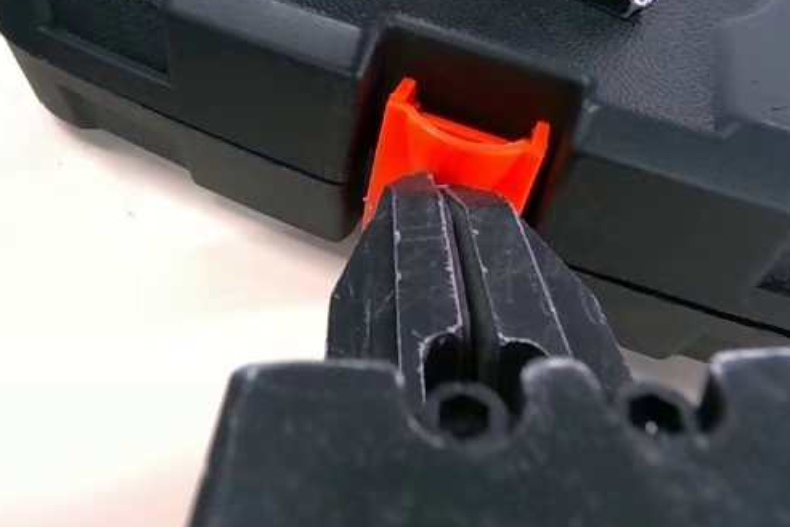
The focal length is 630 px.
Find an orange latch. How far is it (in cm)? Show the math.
Pixel: (456, 143)
Edges: (376, 147), (531, 186)
Size in pixels = √((531 - 376)² + (186 - 147)²) = 160 px
Real size ≈ 2.7 cm
Depth = focal length × real size / size in pixels = 630 × 2.7 / 160 = 10.6 cm
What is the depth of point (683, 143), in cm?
9.9
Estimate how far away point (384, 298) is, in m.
0.067
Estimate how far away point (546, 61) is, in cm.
10.4
